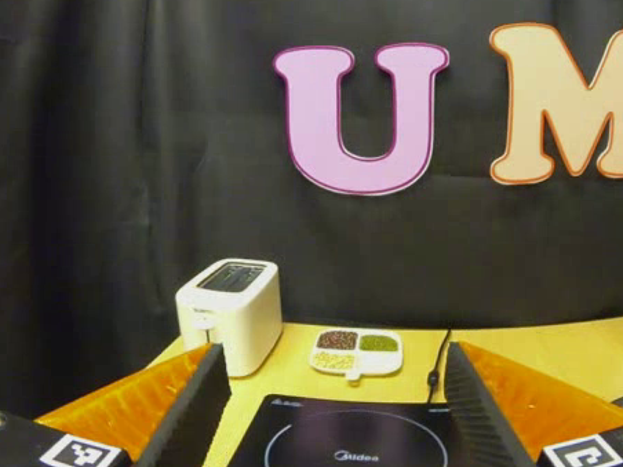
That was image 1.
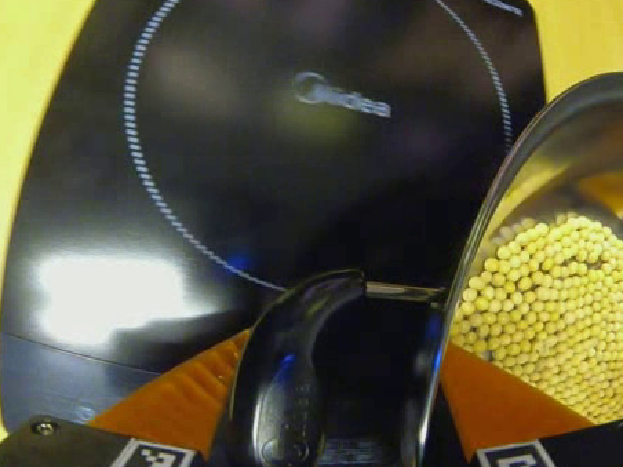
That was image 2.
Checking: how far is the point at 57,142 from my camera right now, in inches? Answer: 6.5 inches
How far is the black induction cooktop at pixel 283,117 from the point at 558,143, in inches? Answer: 4.7 inches
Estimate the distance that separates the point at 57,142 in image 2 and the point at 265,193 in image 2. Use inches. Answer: 3.8 inches
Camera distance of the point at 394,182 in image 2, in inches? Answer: 7.9 inches
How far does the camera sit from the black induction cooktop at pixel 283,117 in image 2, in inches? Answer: 7.5 inches
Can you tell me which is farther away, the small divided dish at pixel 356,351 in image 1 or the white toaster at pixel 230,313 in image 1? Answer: the small divided dish
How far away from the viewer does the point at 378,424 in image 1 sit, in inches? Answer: 19.6 inches
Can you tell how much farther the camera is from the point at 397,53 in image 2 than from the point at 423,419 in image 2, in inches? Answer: 4.6 inches
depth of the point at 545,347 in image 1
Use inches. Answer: 27.1 inches
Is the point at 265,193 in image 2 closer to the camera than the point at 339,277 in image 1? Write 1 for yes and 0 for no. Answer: 1
